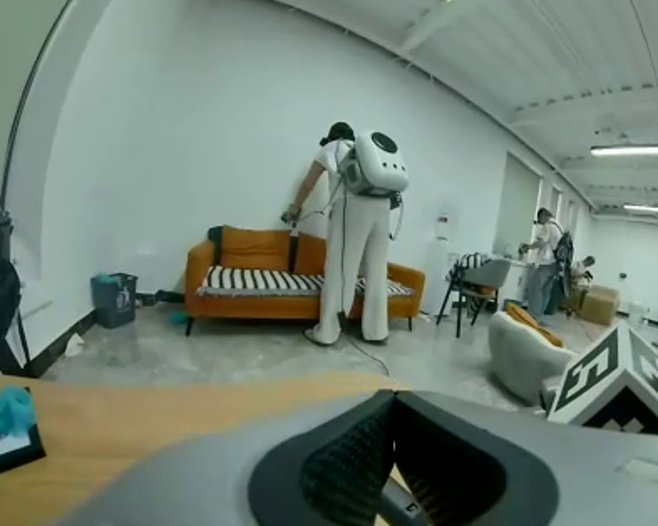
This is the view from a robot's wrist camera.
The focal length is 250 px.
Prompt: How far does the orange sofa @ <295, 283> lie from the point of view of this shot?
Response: Approximately 1.69 m.

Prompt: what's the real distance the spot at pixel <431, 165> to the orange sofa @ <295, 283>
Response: Approximately 2.00 m.

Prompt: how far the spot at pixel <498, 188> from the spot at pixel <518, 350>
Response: Approximately 2.84 m.

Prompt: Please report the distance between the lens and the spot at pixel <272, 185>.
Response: Approximately 2.10 m.

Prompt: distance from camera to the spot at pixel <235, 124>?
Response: Approximately 1.90 m.

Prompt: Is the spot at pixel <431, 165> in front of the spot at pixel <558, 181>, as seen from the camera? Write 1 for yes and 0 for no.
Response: 1

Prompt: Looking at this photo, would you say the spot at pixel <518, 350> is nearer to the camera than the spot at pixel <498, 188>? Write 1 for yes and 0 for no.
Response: 1

